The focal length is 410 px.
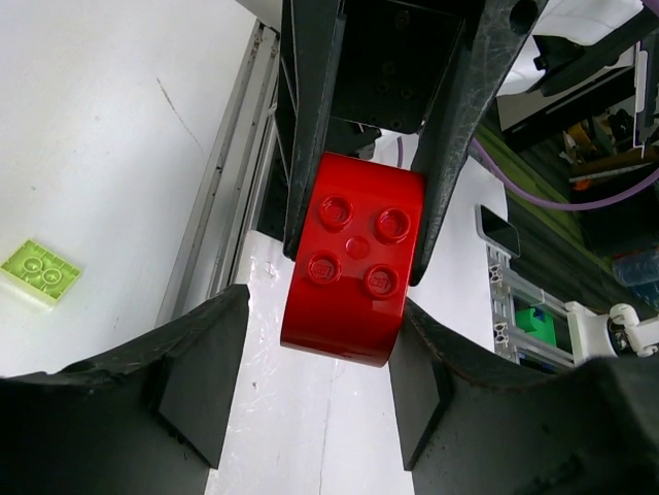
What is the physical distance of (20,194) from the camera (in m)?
0.346

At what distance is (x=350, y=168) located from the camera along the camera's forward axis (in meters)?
0.119

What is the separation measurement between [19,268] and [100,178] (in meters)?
0.117

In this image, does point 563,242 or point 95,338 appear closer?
point 95,338

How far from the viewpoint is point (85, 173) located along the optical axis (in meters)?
0.385

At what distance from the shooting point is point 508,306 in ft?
2.596

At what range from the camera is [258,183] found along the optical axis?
512 millimetres

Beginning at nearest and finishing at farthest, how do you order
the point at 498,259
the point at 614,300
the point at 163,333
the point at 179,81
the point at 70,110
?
the point at 163,333 → the point at 70,110 → the point at 179,81 → the point at 498,259 → the point at 614,300

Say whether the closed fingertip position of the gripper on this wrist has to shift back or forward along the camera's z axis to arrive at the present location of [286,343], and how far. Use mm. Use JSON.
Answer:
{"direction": "back", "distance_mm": 30}

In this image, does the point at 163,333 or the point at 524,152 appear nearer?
the point at 163,333

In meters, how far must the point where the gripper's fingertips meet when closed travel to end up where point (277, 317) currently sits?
0.323

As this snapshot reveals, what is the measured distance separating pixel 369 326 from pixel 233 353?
48 millimetres

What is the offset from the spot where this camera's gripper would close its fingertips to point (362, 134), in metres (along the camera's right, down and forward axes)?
(0.041, -0.138, 0.272)

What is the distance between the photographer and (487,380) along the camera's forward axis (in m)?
0.067

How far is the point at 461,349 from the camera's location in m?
0.088

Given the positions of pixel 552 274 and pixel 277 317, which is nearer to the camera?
pixel 277 317

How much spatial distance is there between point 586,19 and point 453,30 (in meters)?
0.283

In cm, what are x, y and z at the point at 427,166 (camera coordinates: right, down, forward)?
(3.0, -2.5, 12.1)

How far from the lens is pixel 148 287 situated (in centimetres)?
38.9

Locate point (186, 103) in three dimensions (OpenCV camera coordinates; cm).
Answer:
(-17.1, -17.7, 48.3)

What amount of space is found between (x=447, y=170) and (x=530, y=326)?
2.704 ft

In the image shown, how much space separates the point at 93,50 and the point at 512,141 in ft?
11.984

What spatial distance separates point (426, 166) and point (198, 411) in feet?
0.304

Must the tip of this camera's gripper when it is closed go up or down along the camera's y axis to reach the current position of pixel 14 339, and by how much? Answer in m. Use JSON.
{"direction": "down", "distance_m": 0.053}

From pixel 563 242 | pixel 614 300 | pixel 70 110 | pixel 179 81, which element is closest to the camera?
pixel 70 110

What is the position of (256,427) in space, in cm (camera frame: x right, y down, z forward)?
(-7.3, 17.8, 40.7)

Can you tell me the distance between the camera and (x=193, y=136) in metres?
0.474
